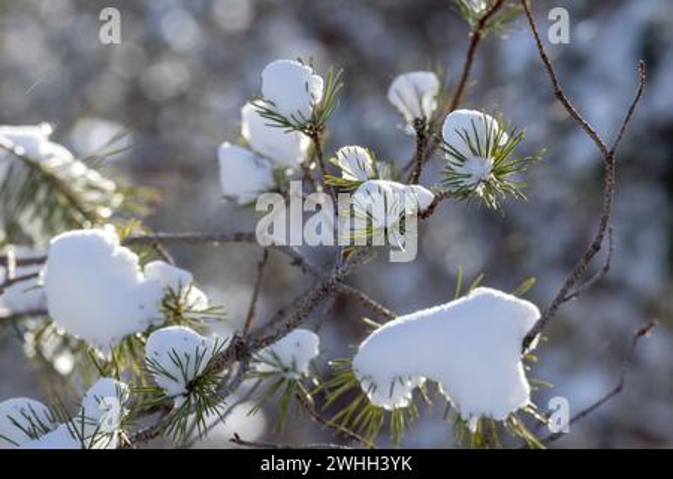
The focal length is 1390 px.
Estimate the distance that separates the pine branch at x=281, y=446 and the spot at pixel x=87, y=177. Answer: Roughly 1.4 feet in a straight line.
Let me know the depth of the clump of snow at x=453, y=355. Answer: That's 3.4 feet.
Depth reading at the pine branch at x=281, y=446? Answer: Estimated at 3.5 feet.
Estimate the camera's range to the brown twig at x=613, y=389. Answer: Around 4.1 feet.
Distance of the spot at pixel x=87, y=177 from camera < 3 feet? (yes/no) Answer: No.
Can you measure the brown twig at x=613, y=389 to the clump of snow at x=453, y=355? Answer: It's about 0.8 feet.
